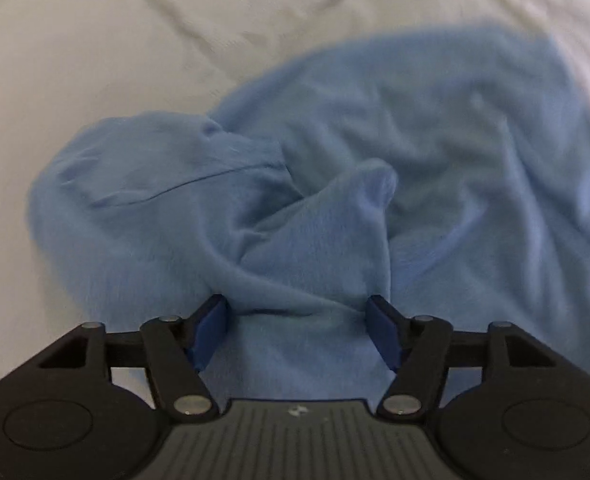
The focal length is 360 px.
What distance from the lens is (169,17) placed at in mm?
281

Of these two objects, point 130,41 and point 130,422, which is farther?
point 130,41

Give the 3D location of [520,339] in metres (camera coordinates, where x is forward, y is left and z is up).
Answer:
(0.080, -0.061, -0.028)

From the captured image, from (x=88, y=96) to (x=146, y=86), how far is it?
6.8 cm

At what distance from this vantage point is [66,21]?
33.7cm

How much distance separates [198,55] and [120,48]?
106 mm

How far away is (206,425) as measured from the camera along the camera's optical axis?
5.7 cm

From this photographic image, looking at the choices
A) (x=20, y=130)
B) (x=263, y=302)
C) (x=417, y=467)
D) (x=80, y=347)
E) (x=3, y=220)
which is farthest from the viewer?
(x=20, y=130)

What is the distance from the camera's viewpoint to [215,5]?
274mm

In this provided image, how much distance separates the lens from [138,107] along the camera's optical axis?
235 mm

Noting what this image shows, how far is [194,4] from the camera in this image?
28.2 centimetres

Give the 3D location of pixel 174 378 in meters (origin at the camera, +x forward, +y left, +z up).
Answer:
(0.070, 0.026, -0.030)

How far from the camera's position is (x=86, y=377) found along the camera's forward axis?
6.4cm

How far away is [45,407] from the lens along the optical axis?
5.1 cm

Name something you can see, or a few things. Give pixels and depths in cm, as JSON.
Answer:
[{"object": "white bed", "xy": [114, 20], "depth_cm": 30.6}, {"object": "light blue shirt", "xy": [401, 159], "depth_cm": 15.8}]

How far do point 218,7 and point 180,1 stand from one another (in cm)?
6.0

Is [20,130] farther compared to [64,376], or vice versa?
[20,130]

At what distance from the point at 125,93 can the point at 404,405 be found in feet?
0.934
